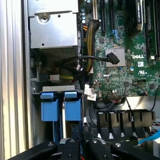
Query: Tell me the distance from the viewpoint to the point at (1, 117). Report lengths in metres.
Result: 0.331 metres
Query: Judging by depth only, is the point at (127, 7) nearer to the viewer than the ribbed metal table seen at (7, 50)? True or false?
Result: True
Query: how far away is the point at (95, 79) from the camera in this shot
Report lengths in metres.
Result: 0.317 metres
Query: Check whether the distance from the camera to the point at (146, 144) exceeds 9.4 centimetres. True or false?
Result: True
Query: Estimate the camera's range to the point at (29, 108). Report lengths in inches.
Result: 6.4 inches
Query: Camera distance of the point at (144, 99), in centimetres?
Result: 33.6 centimetres
